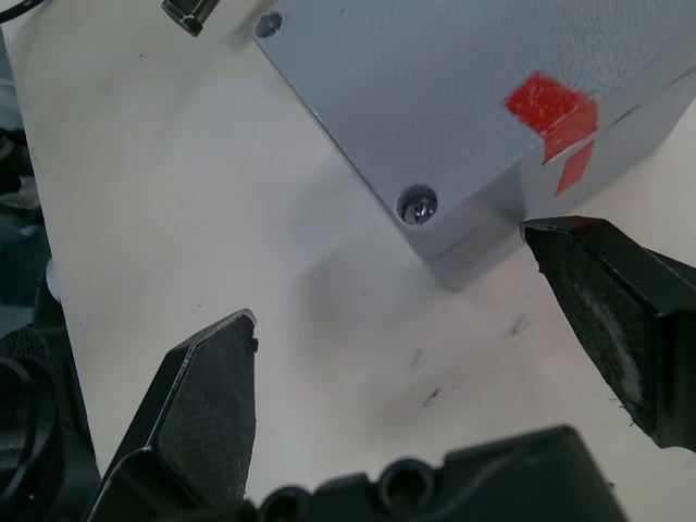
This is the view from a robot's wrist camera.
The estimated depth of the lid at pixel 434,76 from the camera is 7.8 cm.
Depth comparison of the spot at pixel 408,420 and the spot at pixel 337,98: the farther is the spot at pixel 408,420.
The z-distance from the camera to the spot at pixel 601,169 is 9.9 cm.
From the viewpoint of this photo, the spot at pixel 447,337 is 11.9 cm away.
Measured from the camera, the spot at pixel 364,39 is 8.5 cm away.
